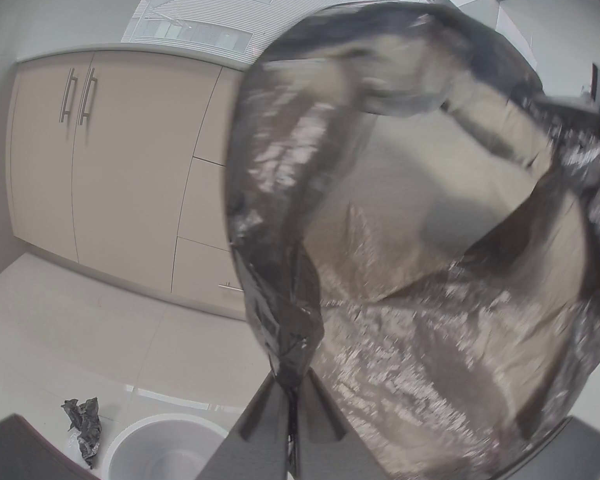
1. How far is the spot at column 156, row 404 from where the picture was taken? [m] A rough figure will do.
0.35 m
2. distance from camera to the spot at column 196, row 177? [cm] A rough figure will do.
46 cm
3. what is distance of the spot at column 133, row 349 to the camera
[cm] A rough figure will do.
44 cm
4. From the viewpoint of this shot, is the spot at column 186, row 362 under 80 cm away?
yep
